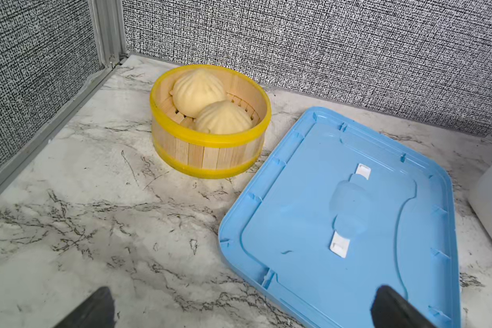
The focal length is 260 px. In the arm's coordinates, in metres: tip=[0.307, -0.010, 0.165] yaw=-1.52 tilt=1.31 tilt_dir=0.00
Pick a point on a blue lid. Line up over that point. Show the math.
Blue lid: at (337, 224)
Where the gripper would land: below the image
Offset right in the image ≈ 0.149 m
Offset up in the image ≈ 0.145 m
Image right, in the arm's axes = (cos(yaw), sin(yaw)) = (cos(-1.52), sin(-1.52)) = (0.051, -0.999)
Image up, in the arm's axes = (-sin(yaw), cos(yaw)) = (0.999, 0.051)
Move = offset right × image right + offset up × image up = 0.149 × (0.051, -0.999) + 0.145 × (0.999, 0.051) = (0.152, -0.141) m
New position = tip + move = (0.307, -0.010) + (0.152, -0.141) = (0.459, -0.151) m
Distance to move = √(0.152² + (-0.141)²) = 0.207 m
Lined up already (within 0.02 m)? 0.207 ≥ 0.02, so no
